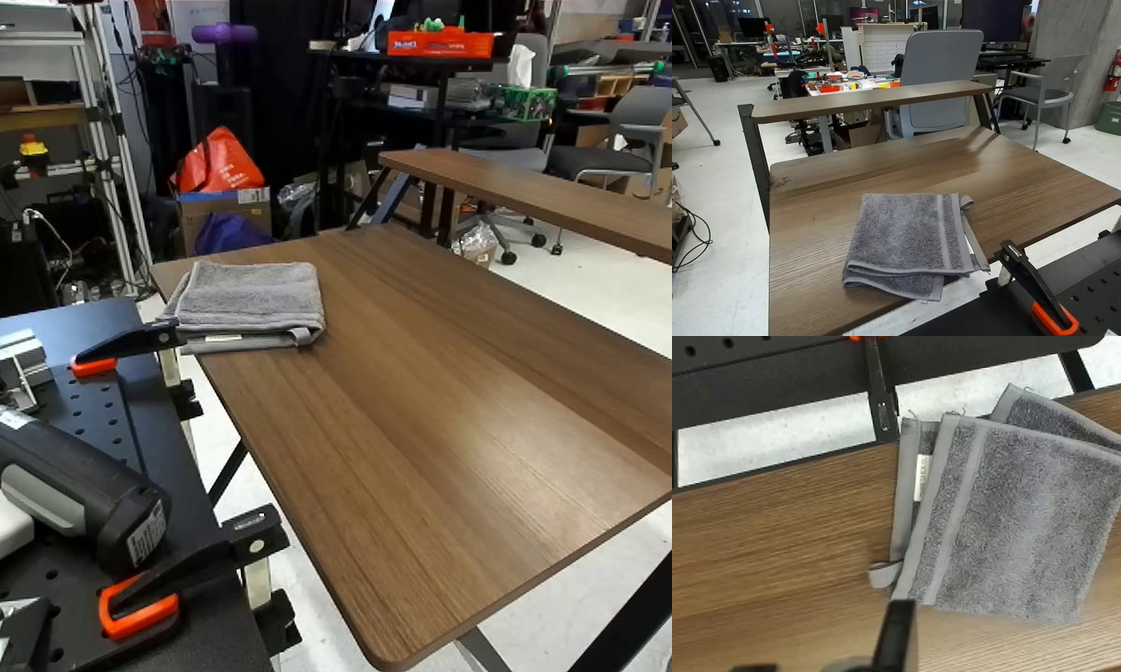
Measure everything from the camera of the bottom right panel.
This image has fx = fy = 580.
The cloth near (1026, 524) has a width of 0.155 m.
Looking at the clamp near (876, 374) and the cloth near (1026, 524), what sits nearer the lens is the clamp.
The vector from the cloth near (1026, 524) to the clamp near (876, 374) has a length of 0.161 m.
